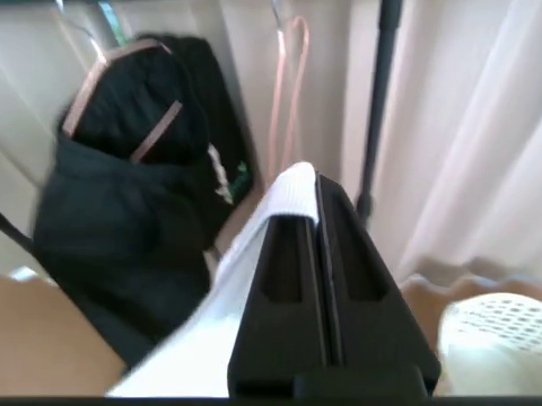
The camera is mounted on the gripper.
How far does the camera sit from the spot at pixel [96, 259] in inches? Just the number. 18.5
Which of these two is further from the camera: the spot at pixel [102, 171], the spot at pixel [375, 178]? spot at pixel [375, 178]
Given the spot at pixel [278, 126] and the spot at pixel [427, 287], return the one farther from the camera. spot at pixel [427, 287]
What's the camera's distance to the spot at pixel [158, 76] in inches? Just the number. 21.3
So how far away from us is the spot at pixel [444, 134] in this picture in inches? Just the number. 29.0
